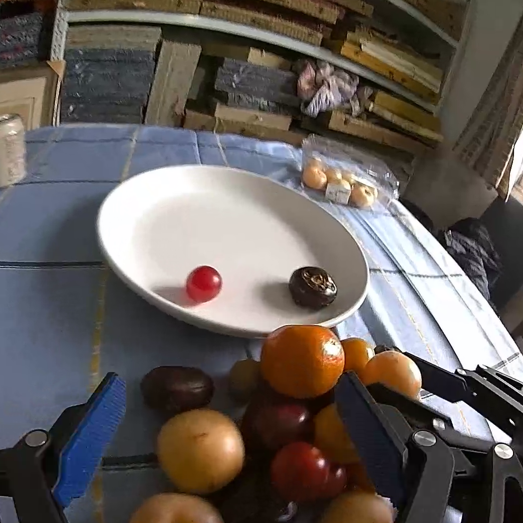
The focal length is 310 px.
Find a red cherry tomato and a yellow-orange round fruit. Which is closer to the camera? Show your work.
Red cherry tomato: at (203, 283), depth ≈ 21.8 cm
Yellow-orange round fruit: at (391, 373), depth ≈ 15.8 cm
Comparison: 15.8 < 21.8
Closer: yellow-orange round fruit
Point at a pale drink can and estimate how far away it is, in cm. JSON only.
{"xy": [3, 150], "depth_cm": 26.5}
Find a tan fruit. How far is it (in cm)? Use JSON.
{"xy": [201, 451], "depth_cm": 13.0}
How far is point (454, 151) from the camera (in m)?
1.176
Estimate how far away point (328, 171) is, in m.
0.488
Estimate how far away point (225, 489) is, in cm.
13.4
